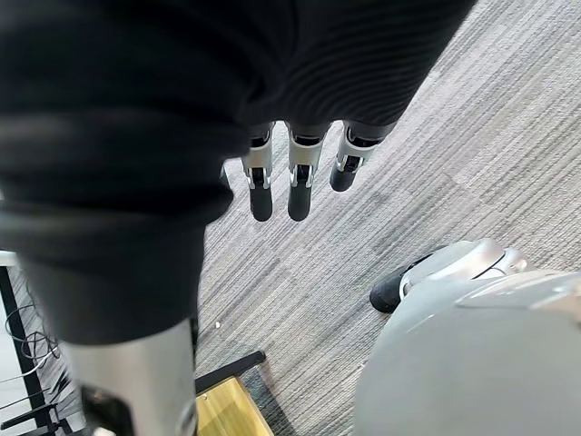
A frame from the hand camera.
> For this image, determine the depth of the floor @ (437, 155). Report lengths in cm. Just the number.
54.9
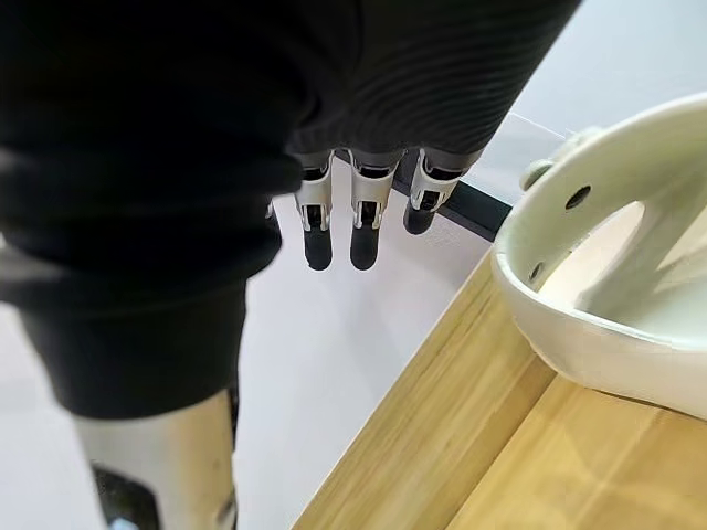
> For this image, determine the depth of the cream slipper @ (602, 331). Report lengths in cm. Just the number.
7.9
